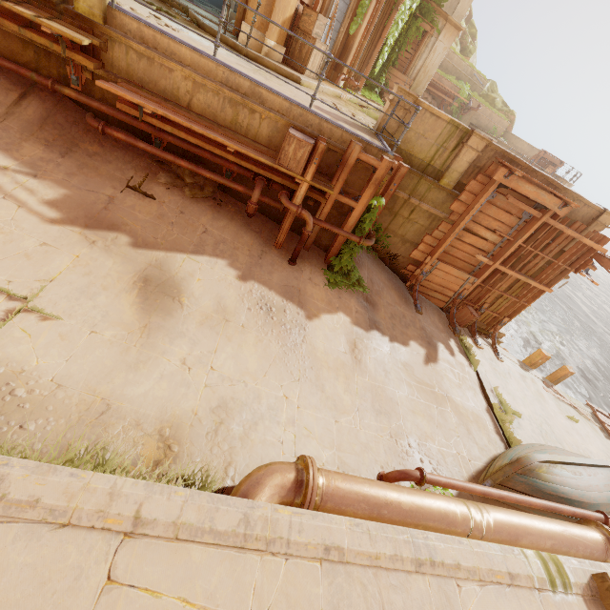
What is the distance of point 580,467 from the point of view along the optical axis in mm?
6785

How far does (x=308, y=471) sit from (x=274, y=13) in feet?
36.3

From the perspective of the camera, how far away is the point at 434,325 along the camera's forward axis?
10117 mm

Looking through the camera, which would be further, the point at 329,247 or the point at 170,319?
the point at 329,247

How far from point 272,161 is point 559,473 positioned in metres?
8.65

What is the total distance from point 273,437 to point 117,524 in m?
2.72

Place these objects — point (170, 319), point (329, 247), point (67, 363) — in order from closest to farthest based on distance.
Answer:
point (67, 363), point (170, 319), point (329, 247)

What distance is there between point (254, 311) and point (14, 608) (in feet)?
15.6

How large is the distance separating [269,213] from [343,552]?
6858 mm

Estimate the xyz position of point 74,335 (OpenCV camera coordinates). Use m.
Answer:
(-3.11, 0.42, 4.12)

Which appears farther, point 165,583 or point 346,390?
point 346,390

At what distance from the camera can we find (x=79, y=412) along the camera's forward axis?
11.6 feet

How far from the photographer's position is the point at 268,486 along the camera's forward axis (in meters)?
3.49

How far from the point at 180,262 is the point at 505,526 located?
687 cm

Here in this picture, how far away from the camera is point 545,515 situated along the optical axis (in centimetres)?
599

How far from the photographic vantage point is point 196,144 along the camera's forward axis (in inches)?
264

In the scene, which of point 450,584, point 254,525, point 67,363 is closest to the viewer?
point 254,525

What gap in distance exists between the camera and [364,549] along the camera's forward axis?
2.78 m

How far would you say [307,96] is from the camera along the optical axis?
7.83 meters

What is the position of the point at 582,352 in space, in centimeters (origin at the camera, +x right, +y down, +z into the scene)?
(2364, 401, 2595)

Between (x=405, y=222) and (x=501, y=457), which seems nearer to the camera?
(x=501, y=457)

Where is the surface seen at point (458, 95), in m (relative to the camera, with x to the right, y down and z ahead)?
(11.30, -15.36, 22.39)

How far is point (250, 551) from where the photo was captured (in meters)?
2.46
